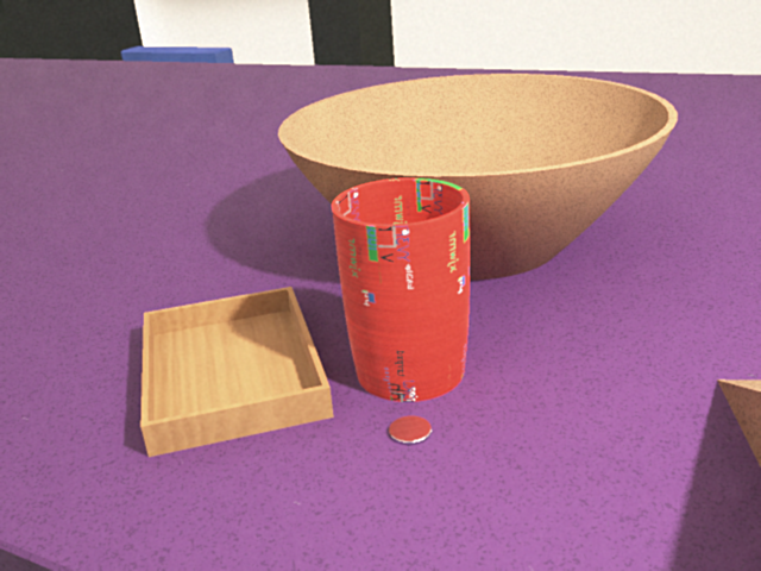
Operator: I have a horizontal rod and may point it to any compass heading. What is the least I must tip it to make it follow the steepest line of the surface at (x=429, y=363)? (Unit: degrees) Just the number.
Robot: 85
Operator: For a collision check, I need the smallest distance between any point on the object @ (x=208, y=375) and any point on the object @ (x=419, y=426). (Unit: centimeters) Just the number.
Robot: 2.8
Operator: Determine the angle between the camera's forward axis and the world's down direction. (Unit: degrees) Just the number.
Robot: 64
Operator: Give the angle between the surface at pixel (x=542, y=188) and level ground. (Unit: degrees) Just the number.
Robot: 64
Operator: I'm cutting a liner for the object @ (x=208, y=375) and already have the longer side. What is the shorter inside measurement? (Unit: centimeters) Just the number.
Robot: 7.7
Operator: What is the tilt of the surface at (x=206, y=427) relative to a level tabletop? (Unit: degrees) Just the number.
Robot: 90
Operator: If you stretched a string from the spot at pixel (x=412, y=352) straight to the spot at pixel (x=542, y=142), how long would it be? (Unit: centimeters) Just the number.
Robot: 27.3
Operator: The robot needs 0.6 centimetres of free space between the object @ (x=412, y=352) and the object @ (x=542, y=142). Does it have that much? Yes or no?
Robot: Yes.
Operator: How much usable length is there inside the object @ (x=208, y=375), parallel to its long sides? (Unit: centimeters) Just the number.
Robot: 10.4
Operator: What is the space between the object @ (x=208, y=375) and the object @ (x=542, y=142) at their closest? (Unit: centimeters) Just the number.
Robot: 5.3
